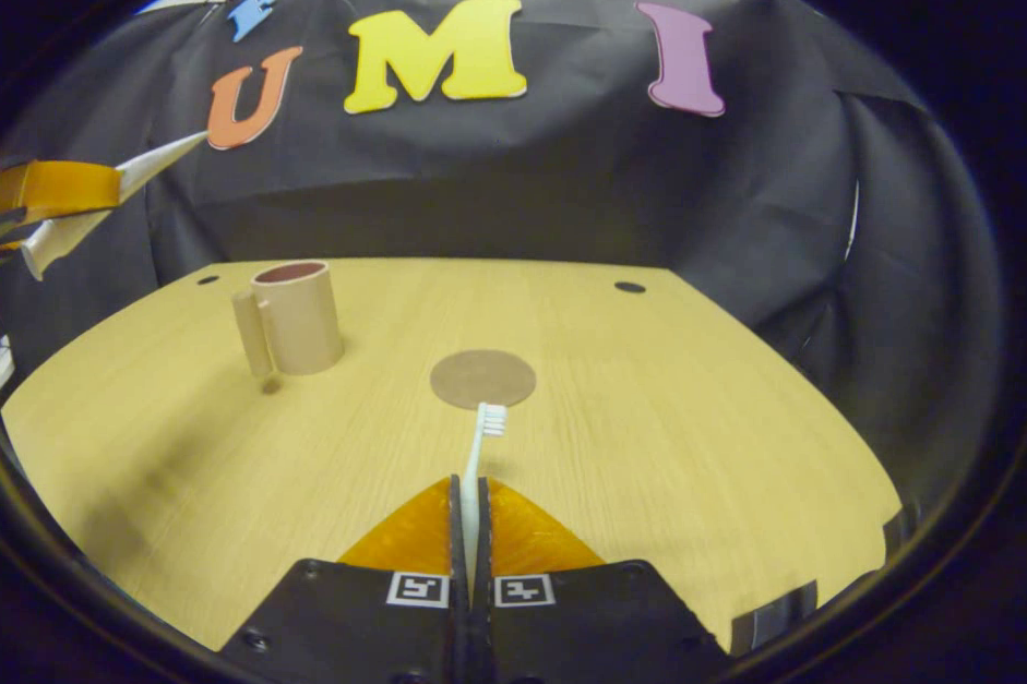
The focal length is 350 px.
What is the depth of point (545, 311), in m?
0.440
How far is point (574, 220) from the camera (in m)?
0.603
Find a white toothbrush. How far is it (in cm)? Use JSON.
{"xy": [490, 426], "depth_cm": 17.9}
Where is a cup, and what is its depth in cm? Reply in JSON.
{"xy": [286, 308], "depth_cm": 26.1}
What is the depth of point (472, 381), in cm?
29.9
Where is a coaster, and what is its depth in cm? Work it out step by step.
Location: (476, 376)
Edges: (430, 379), (535, 379)
Size in pixels = 535 − 430 = 105 px
Real size ≈ 9.0 cm
Distance from the camera = focal length × real size / size in pixels = 350 × 9.0 / 105 = 30.0 cm
